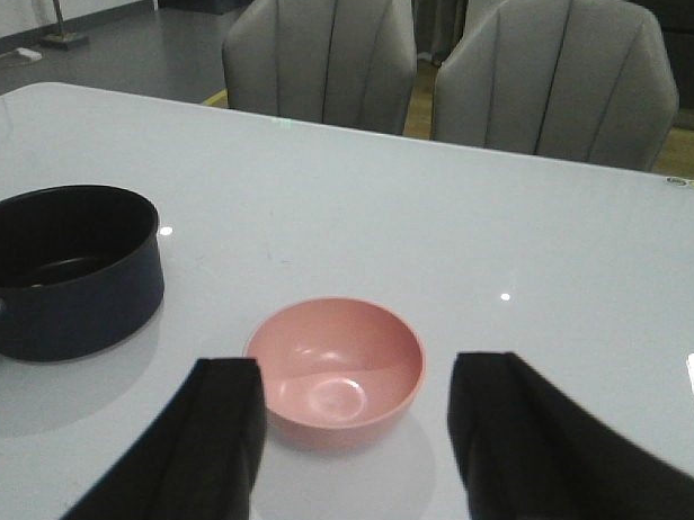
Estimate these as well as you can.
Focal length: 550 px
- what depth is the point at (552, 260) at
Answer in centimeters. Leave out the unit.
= 62.9
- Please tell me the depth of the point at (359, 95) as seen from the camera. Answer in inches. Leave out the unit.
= 52.8
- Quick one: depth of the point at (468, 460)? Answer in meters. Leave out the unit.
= 0.099
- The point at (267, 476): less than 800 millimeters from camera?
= yes
